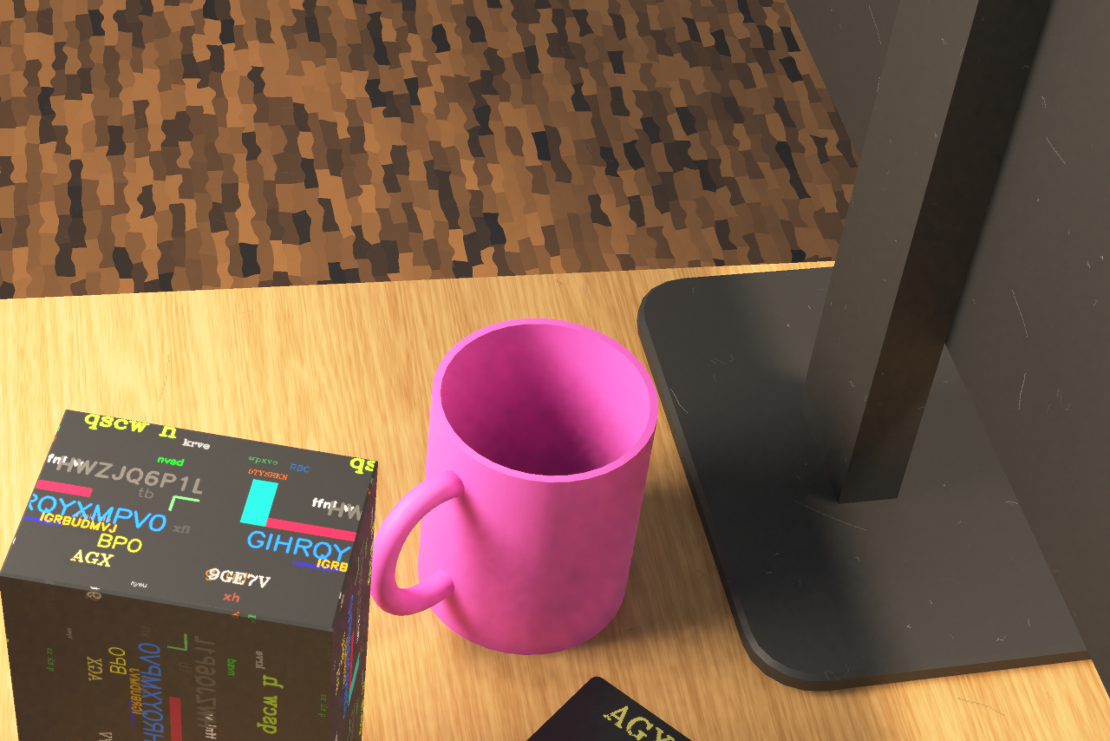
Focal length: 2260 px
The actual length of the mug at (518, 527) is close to 4.9 inches.
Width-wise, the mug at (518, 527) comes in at 3.2 inches.
